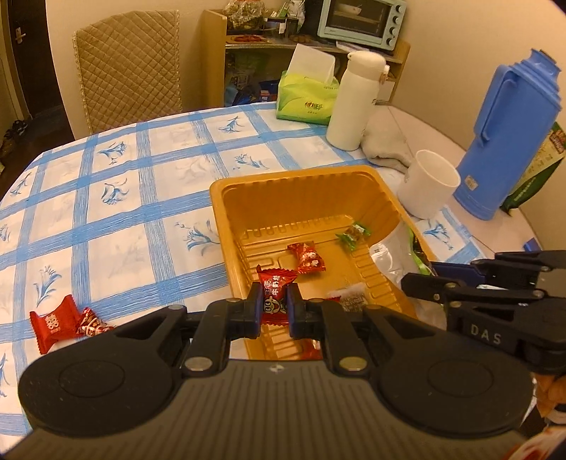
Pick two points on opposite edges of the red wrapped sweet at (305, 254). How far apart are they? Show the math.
Physical size ≈ 3.9 cm
Edge pixels: (300, 242), (313, 273)
Apparent size = √((313 − 300)² + (273 − 242)²) = 34 px
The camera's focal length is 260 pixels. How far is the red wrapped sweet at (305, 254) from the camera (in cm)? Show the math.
Depth = focal length × physical size / apparent size = 260 × 3.9 / 34 = 29.8 cm
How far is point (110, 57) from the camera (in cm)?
71.4
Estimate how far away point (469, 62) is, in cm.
70.6
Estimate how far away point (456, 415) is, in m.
0.03
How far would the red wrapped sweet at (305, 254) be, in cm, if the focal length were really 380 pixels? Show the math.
Depth = focal length × physical size / apparent size = 380 × 3.9 / 34 = 43.6 cm
